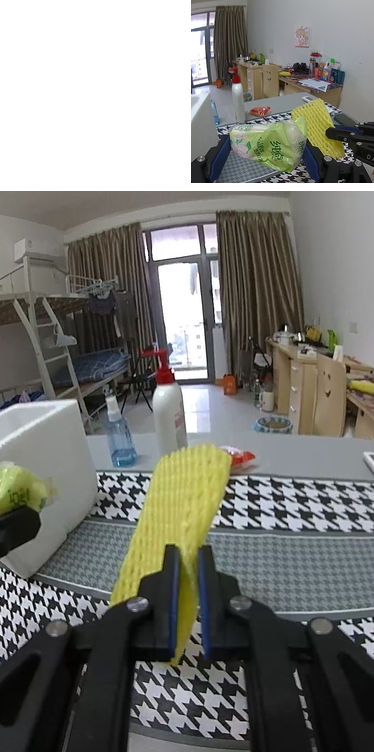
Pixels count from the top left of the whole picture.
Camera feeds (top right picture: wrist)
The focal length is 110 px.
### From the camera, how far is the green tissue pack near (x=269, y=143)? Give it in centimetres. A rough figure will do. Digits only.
9

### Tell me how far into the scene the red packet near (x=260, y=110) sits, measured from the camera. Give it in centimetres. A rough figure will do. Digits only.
44

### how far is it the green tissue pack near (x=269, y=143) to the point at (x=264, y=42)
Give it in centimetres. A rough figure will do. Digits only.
273

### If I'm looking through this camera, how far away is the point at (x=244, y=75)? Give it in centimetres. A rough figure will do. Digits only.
251

